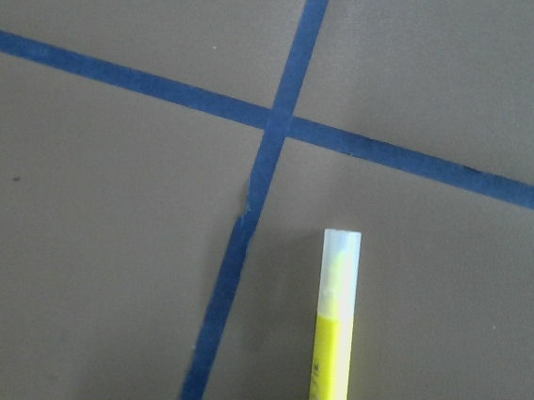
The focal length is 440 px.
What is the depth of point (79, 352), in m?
0.195
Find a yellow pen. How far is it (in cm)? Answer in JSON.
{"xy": [342, 244], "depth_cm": 18.2}
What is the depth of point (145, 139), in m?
0.203
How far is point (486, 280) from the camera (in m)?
0.190
